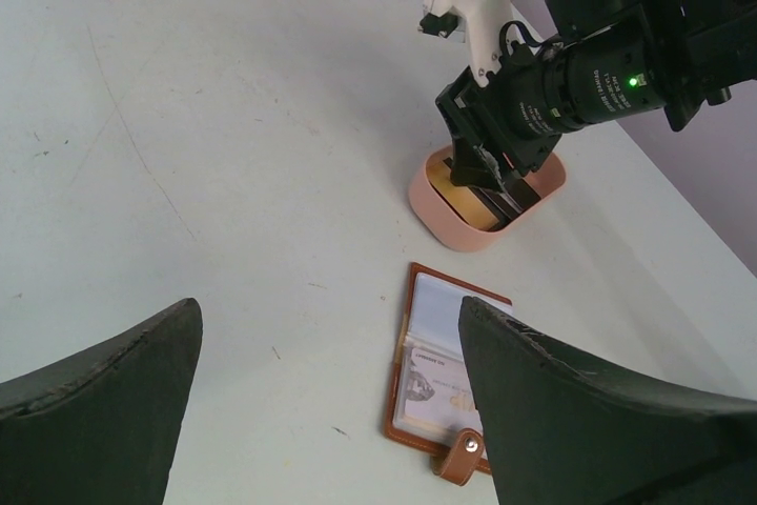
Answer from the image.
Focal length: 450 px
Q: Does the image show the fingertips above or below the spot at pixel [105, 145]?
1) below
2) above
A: 1
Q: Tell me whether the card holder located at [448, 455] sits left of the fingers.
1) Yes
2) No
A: 2
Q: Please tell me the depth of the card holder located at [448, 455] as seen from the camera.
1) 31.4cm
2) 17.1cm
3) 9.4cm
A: 1
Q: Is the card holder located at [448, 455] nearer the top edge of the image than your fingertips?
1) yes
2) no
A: 2
